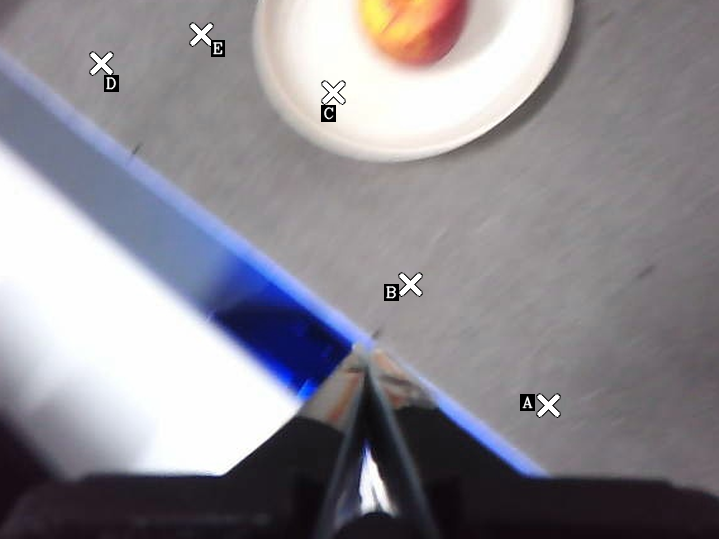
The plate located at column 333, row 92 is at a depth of 39 cm.
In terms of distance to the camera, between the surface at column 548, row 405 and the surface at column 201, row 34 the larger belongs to the surface at column 201, row 34.
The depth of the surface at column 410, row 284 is 36 cm.
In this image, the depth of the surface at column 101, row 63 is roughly 43 cm.
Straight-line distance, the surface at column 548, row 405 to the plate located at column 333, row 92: 24 cm.
